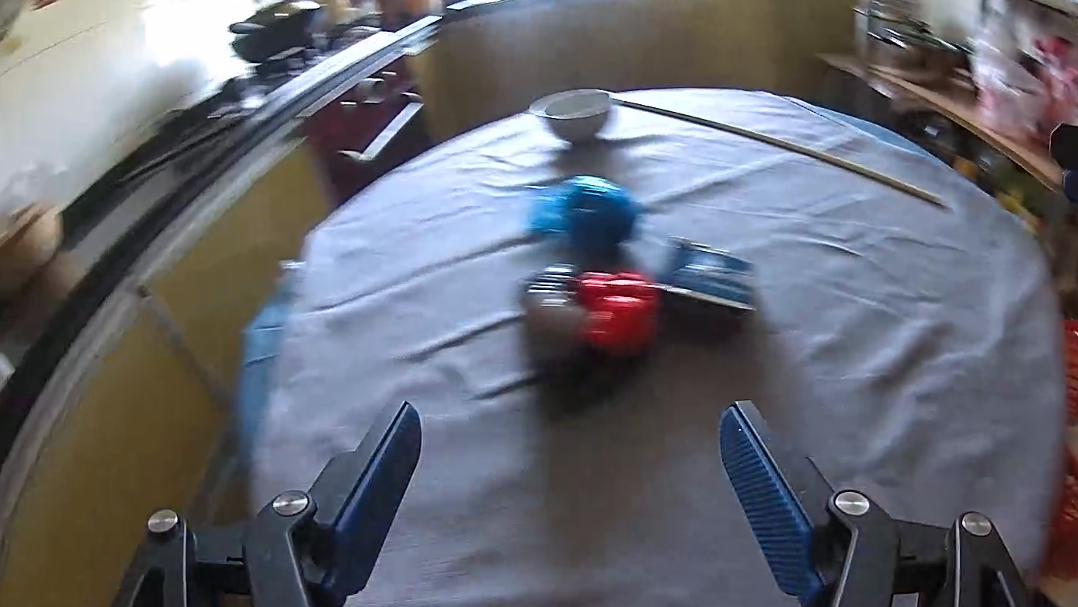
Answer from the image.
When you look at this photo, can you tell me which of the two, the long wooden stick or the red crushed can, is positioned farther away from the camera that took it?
long wooden stick
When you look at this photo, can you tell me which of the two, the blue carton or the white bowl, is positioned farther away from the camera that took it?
white bowl
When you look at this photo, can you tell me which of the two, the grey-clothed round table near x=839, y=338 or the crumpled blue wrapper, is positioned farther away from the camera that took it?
crumpled blue wrapper
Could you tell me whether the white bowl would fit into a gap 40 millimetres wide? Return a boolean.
false
